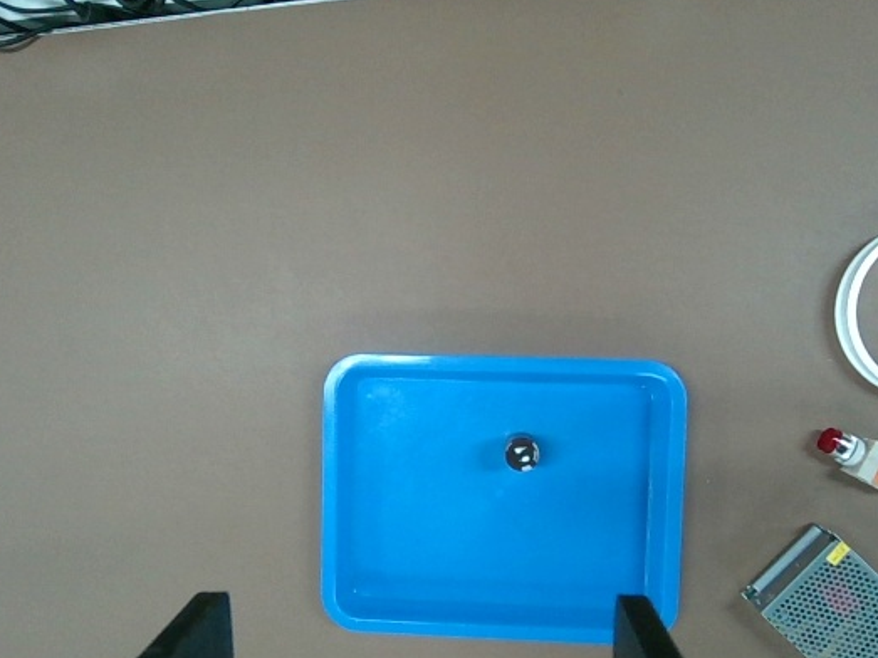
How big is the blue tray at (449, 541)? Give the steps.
Physical span ~ 33.2 cm
Edge pixels: (323, 492), (680, 503)
Apparent span = sqrt((680 - 323)**2 + (503 - 492)**2) = 357 px
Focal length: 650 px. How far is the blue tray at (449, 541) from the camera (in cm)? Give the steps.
Depth = focal length * physical span / apparent span = 650 * 33.2 / 357 = 60.4 cm
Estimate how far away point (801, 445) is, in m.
0.616
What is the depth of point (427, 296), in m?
0.628
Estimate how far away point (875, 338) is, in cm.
60.8
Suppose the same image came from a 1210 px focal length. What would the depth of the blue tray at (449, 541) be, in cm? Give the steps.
Depth = focal length * physical span / apparent span = 1210 * 33.2 / 357 = 112.5 cm
